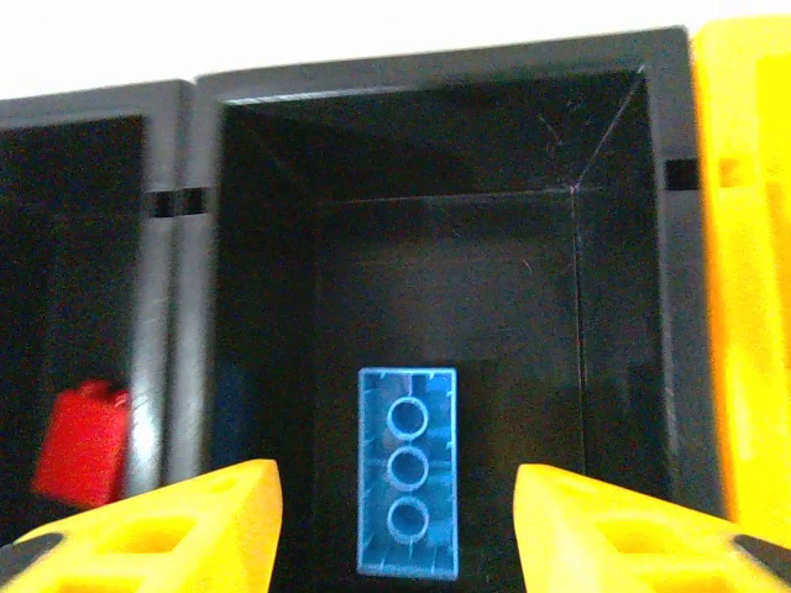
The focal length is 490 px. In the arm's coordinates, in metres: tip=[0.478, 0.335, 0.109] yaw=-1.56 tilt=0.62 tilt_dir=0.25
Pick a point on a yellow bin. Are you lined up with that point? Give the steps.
Yellow bin: pixel (742, 272)
Spot straight below the gripper: (434, 447)
Gap right in the image ≈ 0.069 m
Gap up in the image ≈ 0.042 m
Image right, in the arm's axes = (cos(yaw), sin(yaw)) = (cos(-1.56), sin(-1.56)) = (0.011, -1.000)
Image up, in the arm's axes = (-sin(yaw), cos(yaw)) = (1.000, 0.011)
Move = gap right × image right + gap up × image up = 0.069 × (0.011, -1.000) + 0.042 × (1.000, 0.011) = (0.043, -0.069) m
New position = tip + move = (0.478, 0.335) + (0.043, -0.069) = (0.521, 0.266) m
Length of the move = √(0.043² + (-0.069)²) = 0.081 m
Lined up (within 0.02 m)? 0.081 ≥ 0.02, so no
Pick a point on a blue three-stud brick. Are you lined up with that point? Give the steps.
Blue three-stud brick: pixel (407, 488)
Spot straight below the gripper: (434, 447)
Gap right in the image ≈ -0.008 m
Gap up in the image ≈ -0.012 m
Image right, in the arm's axes = (cos(yaw), sin(yaw)) = (cos(-1.56), sin(-1.56)) = (0.011, -1.000)
Image up, in the arm's axes = (-sin(yaw), cos(yaw)) = (1.000, 0.011)
Move = gap right × image right + gap up × image up = -0.008 × (0.011, -1.000) + (-0.012) × (1.000, 0.011) = (-0.012, 0.008) m
New position = tip + move = (0.478, 0.335) + (-0.012, 0.008) = (0.466, 0.343) m
Length of the move = √((-0.012)² + 0.008²) = 0.014 m
Lined up (within 0.02 m)? 0.014 < 0.02, so yes
